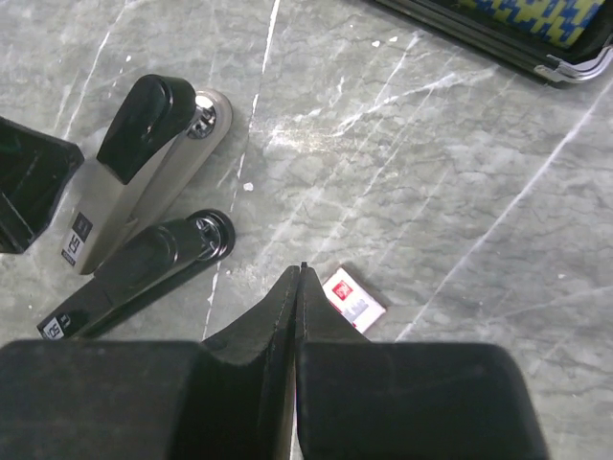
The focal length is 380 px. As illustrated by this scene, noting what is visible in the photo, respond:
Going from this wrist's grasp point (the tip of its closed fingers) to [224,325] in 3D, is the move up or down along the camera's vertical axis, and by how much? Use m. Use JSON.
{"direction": "down", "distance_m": 0.050}

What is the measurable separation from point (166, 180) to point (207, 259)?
0.063 m

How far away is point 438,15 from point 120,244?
237 millimetres

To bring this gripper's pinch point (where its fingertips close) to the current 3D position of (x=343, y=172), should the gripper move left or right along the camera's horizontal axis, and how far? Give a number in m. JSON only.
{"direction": "right", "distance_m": 0.024}

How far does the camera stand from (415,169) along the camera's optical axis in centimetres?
23.2

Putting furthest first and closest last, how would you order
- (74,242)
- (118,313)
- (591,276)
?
(118,313), (74,242), (591,276)

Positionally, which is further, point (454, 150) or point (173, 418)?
point (454, 150)

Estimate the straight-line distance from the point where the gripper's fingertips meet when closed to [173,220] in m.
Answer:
0.101

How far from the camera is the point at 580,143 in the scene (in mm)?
213

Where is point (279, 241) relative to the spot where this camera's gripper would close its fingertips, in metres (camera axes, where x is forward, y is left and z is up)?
(0.104, 0.018, 0.010)

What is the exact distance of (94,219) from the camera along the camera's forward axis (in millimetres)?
230

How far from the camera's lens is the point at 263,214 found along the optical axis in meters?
0.254

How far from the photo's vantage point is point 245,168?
25.4 centimetres

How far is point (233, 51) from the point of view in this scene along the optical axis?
0.250 metres

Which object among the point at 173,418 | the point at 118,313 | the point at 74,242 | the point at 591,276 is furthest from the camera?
the point at 118,313

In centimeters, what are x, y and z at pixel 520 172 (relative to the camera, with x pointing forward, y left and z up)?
(22.1, -12.2, 3.3)

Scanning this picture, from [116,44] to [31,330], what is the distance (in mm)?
233

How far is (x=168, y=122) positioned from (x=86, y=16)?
0.144 meters

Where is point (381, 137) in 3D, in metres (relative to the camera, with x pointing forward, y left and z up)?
(0.235, -0.042, 0.057)

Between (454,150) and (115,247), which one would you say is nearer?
(454,150)

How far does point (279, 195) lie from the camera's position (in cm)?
25.1

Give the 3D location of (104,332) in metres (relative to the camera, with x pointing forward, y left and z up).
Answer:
(0.283, 0.159, -0.079)

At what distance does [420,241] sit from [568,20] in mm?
133

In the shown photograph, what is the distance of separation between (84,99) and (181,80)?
4.53 inches

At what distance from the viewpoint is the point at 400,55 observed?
9.02 inches

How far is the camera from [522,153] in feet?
0.721

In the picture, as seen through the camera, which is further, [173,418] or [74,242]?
[74,242]
